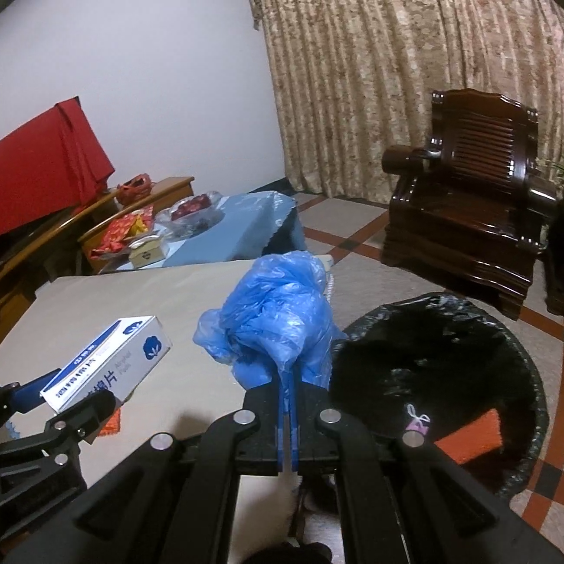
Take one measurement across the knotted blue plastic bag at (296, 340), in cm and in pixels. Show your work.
Real span ≈ 6.4 cm
Edges: (238, 283), (330, 373)
Span in pixels = √((330 − 238)² + (373 − 283)²) = 129 px
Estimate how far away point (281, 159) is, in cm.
251.7
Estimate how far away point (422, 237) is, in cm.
113.2
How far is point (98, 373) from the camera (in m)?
0.128
